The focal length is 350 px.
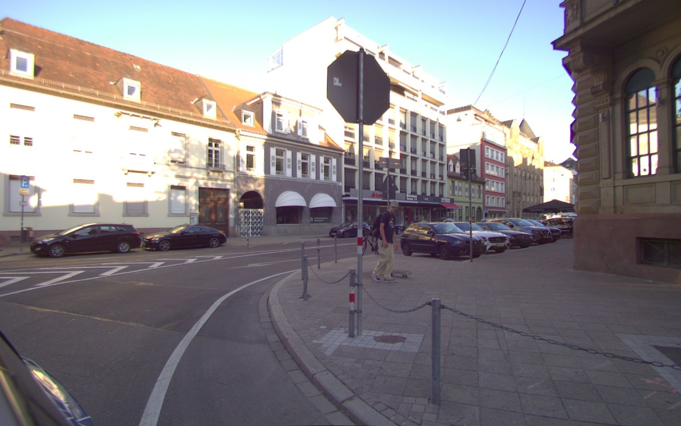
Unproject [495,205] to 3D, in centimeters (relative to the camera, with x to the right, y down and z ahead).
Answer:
(3089, -126, 6826)

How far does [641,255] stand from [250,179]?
2534cm

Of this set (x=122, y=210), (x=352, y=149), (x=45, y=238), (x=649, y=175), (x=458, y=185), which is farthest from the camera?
(x=458, y=185)

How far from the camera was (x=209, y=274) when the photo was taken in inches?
423

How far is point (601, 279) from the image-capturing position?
7295 millimetres

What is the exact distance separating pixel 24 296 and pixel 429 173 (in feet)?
157

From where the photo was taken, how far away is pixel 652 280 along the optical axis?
274 inches

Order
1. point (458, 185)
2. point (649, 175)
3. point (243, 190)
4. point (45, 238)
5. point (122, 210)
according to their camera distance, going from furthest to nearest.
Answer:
point (458, 185) > point (243, 190) > point (122, 210) > point (45, 238) > point (649, 175)

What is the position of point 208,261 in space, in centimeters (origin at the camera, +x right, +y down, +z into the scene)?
(-502, 191, 1403)

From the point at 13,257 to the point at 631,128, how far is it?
22873mm

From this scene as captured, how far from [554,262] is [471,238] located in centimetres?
286

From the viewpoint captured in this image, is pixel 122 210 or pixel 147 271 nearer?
pixel 147 271

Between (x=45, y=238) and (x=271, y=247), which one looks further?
(x=271, y=247)

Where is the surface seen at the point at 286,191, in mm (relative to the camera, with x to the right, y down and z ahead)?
(-4337, -1727, 31273)

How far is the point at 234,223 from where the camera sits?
27459mm

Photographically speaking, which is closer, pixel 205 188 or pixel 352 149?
pixel 205 188

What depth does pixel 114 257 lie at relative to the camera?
1693 cm

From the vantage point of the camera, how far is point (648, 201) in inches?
282

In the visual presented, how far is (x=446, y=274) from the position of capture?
853 centimetres

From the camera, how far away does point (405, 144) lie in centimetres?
4652

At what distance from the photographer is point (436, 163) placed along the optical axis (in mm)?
52334

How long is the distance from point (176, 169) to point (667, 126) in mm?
24663

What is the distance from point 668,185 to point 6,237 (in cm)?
2572
